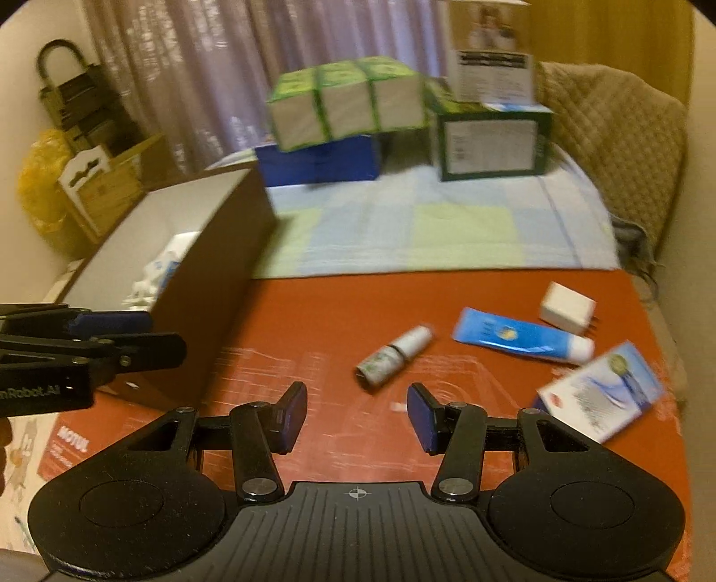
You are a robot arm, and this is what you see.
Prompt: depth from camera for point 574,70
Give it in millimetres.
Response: 442 millimetres

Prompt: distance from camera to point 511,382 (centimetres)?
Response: 28.4 centimetres

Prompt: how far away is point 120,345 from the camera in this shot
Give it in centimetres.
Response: 12.1 centimetres

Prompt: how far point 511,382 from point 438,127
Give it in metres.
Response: 0.378 metres

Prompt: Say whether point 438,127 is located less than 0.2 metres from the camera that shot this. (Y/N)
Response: N

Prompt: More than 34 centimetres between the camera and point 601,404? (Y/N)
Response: N

